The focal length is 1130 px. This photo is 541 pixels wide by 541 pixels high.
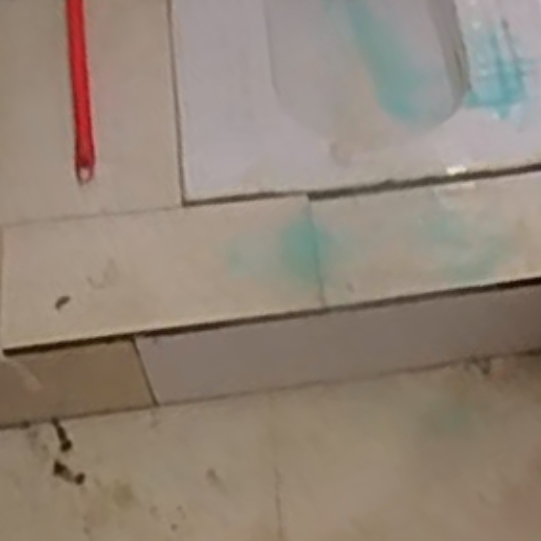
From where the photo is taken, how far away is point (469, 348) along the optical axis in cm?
122.6

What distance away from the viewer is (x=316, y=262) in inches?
44.65

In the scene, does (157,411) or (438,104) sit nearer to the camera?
(157,411)

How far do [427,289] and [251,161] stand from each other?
0.280m

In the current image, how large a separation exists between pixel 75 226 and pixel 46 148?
0.125 m

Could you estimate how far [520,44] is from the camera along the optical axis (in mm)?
1249

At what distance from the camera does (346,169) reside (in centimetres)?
118.1

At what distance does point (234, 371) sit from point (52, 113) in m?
0.339

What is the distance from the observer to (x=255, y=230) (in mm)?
1153

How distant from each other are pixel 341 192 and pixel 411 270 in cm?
11.6

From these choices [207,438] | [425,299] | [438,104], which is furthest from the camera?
[438,104]

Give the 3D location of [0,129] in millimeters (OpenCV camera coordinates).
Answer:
(-273, -145, 1177)

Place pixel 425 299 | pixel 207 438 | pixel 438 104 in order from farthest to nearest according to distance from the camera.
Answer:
pixel 438 104, pixel 207 438, pixel 425 299

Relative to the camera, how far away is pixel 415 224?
3.725ft

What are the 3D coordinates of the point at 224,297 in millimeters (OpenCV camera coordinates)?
(-43, 25, 1113)

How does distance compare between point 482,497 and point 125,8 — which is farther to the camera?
point 125,8

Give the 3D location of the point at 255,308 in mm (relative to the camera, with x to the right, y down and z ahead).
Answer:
(-14, 36, 1105)

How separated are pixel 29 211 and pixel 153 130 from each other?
16.3 cm

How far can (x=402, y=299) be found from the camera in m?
1.105

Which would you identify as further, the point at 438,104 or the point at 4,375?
the point at 438,104

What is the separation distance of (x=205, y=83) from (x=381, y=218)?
30.2 centimetres

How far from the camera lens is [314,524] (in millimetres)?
1163

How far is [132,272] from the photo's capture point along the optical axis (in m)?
1.107
